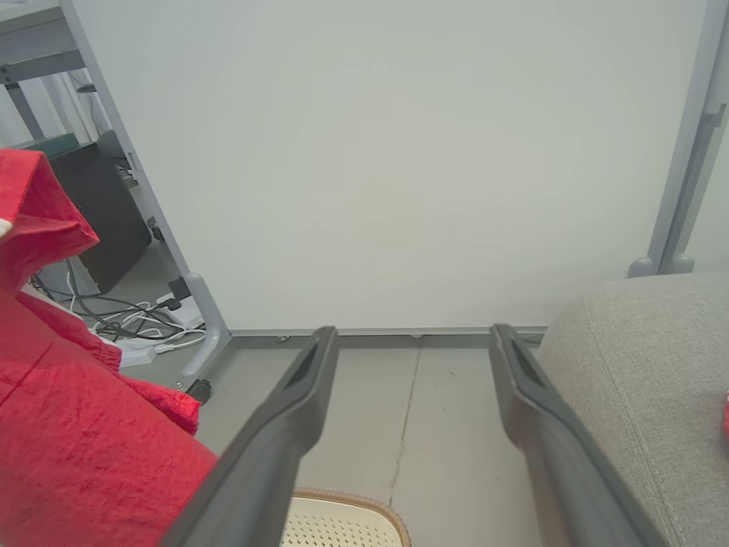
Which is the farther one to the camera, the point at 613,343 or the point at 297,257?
the point at 297,257

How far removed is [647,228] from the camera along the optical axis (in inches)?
25.17

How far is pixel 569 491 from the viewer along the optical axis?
0.179 ft

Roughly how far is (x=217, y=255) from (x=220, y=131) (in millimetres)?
268

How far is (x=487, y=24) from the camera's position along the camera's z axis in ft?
1.814

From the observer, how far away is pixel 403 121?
64.4cm

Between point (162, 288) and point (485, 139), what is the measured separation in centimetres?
129.2

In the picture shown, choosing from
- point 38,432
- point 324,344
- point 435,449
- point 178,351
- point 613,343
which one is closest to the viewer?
point 324,344

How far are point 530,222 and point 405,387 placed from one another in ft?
1.417

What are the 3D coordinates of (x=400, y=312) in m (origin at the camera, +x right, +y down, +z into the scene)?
(0.083, 0.090, 0.845)

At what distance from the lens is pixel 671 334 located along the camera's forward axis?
320 millimetres

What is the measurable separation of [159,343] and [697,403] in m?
1.191

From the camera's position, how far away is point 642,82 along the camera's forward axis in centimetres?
54.0

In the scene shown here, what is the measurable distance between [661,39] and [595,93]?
0.353ft

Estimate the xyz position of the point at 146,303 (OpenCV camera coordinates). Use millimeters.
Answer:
(-750, 108, 1369)

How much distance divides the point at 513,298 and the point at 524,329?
3.51 inches

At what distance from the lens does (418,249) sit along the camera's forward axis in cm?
75.7

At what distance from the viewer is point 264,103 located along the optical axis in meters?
0.679

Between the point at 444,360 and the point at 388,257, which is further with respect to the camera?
the point at 444,360

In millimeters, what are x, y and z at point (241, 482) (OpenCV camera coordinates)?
(-21, 35, 63)

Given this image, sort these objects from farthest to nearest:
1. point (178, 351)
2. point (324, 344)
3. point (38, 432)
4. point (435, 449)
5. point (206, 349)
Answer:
point (178, 351), point (206, 349), point (435, 449), point (38, 432), point (324, 344)

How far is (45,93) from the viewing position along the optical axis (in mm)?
2207
